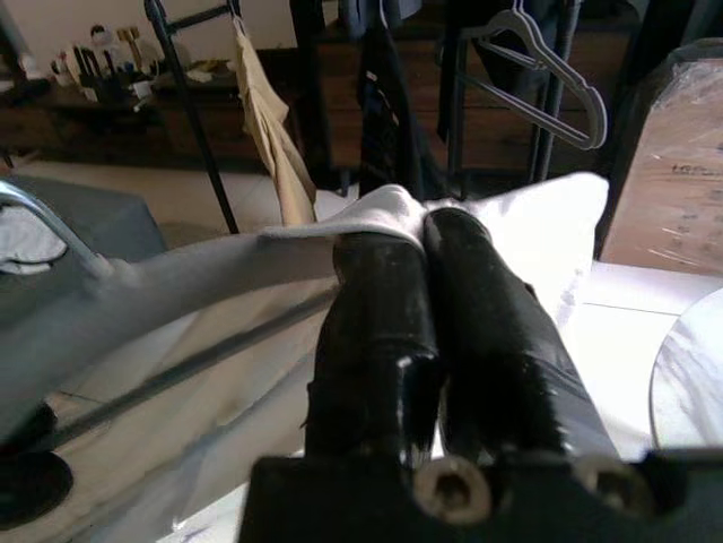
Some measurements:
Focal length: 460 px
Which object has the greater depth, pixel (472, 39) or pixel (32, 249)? Pixel (32, 249)
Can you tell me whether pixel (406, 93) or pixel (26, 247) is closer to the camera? Pixel (406, 93)
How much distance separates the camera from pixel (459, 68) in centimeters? 79.2cm
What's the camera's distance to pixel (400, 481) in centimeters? 6.6cm
